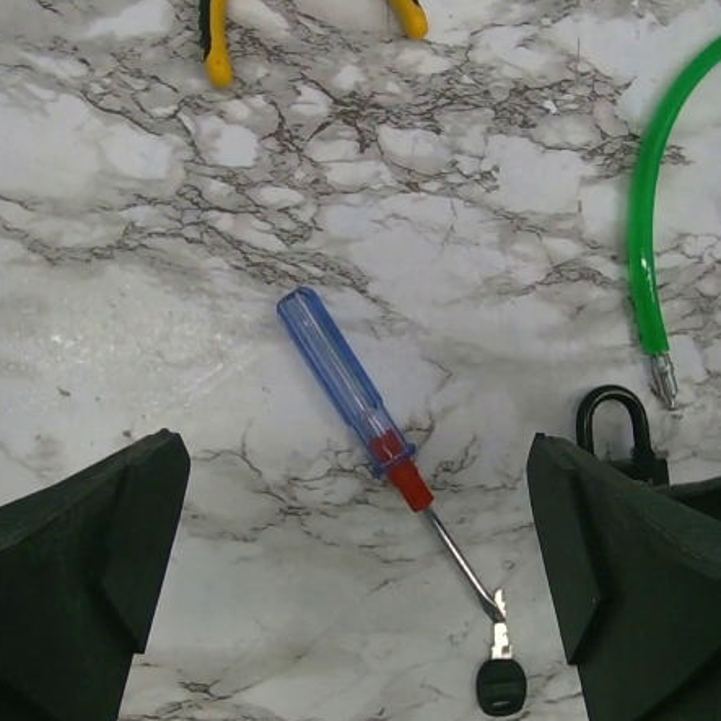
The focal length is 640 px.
Seen by the camera, which item is not farther left, the key near (500, 676) or the black padlock near (648, 467)?
Answer: The black padlock.
Keeping the key near (500, 676) visible while masking the black padlock near (648, 467), from which side of the image should a card slide in: right or left?
Answer: Right.
